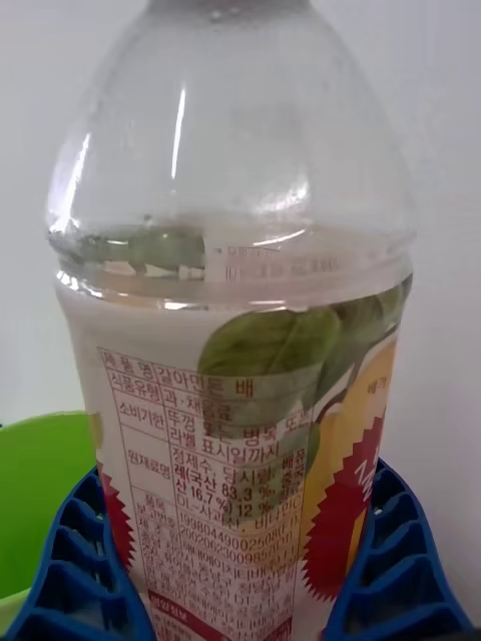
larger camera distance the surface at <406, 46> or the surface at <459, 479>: The surface at <459, 479>
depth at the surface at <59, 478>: 320 millimetres
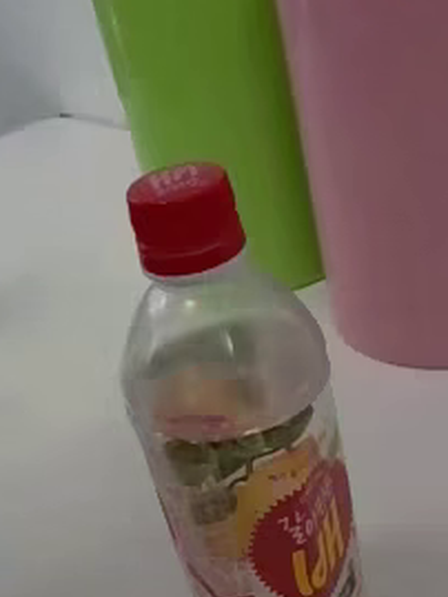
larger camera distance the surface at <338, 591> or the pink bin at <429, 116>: The pink bin at <429, 116>
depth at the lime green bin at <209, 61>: 530 millimetres
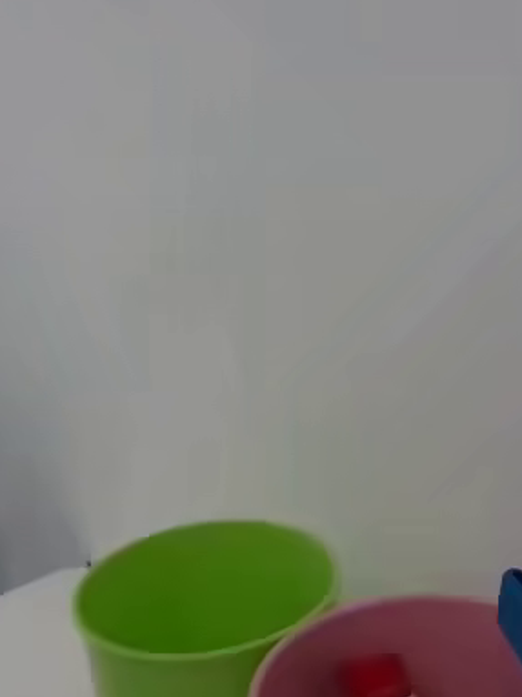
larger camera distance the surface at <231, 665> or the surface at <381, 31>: The surface at <381, 31>
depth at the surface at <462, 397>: 477 millimetres
